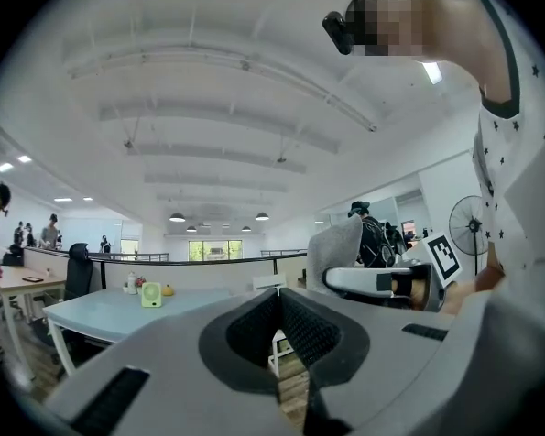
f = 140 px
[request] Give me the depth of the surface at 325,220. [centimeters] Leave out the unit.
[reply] 535.0
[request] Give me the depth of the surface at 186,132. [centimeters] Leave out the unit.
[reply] 259.7
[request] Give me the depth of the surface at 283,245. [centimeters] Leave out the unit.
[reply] 581.6
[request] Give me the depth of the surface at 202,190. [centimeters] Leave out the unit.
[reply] 518.7
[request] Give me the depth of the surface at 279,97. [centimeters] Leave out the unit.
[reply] 199.6
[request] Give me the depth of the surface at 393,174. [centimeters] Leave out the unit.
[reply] 218.9
